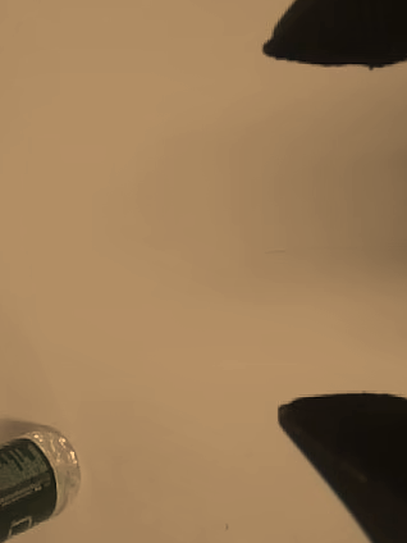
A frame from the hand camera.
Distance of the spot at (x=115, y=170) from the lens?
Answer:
Roughly 0.432 m.
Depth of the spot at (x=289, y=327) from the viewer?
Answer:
Roughly 0.368 m.
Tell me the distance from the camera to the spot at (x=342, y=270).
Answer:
Roughly 0.348 m.
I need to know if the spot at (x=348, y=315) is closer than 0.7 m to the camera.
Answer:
Yes.
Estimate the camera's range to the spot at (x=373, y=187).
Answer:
Roughly 0.336 m.
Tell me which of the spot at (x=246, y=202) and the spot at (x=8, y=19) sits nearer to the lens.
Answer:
The spot at (x=246, y=202).
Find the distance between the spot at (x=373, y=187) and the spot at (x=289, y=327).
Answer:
Roughly 0.092 m.
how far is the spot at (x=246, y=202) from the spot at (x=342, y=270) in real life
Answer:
Roughly 0.071 m.
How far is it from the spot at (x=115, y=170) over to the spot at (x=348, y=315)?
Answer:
Roughly 0.188 m.
